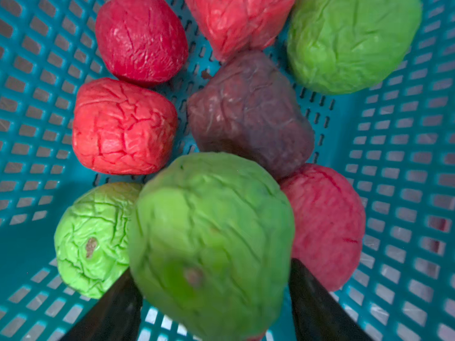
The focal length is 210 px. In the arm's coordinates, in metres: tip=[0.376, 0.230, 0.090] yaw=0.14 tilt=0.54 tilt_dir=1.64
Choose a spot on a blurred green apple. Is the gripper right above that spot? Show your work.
Blurred green apple: at (208, 237)
Going straight down, the gripper lands at: (217, 271)
Offset right in the image ≈ -0.004 m
Offset up in the image ≈ 0.023 m
Image right, in the arm's axes = (cos(yaw), sin(yaw)) = (cos(0.14), sin(0.14)) = (0.990, 0.140)
Image up, in the arm's axes = (-sin(yaw), cos(yaw)) = (-0.140, 0.990)
Move = offset right × image right + offset up × image up = -0.004 × (0.990, 0.140) + 0.023 × (-0.140, 0.990) = (-0.007, 0.022) m
Target = tip + move = (0.376, 0.230) + (-0.007, 0.022) = (0.369, 0.252) m
Distance to move = √((-0.007)² + 0.022²) = 0.023 m
Lined up (within 0.02 m)? 0.023 ≥ 0.02, so no
